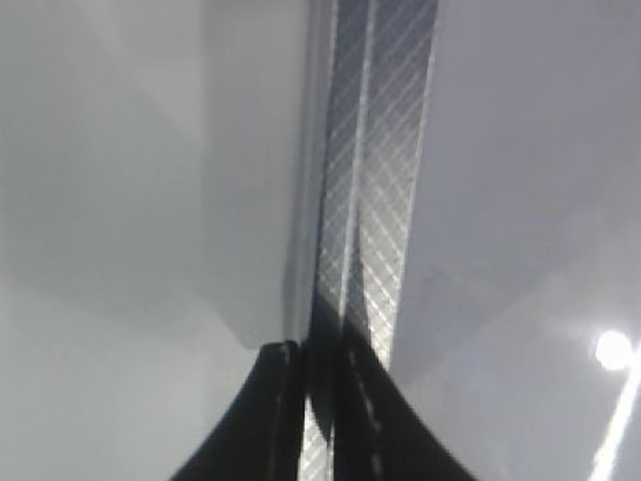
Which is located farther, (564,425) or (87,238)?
(564,425)

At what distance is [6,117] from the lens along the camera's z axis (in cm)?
11.3

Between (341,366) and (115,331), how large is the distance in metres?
0.053

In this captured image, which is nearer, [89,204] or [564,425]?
[89,204]

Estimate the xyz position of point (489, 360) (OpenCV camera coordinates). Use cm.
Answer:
(3.8, 2.7, 15.5)

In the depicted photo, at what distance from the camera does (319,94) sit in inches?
4.62

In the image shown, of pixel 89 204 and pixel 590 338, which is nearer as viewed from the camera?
pixel 89 204

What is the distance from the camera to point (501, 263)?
0.468 ft

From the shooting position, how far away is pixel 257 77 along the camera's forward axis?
0.376ft

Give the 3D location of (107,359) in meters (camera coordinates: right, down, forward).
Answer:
(-0.044, 0.025, 0.140)

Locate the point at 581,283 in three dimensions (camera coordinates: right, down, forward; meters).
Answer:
(0.057, 0.009, 0.149)

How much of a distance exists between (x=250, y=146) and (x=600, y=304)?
87mm

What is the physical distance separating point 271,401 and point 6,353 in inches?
2.71

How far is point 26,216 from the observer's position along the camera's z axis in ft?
0.399

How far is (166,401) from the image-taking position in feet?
0.486

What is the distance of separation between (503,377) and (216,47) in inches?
3.89

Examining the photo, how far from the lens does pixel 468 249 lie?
0.139 meters

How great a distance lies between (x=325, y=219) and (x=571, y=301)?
0.203 ft

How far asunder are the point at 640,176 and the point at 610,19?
34 mm

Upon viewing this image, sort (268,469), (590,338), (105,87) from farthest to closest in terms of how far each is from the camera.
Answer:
(590,338) → (105,87) → (268,469)

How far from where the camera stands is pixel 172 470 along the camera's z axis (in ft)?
0.521

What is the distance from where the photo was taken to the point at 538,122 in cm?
12.8

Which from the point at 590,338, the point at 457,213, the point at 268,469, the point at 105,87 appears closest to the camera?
the point at 268,469
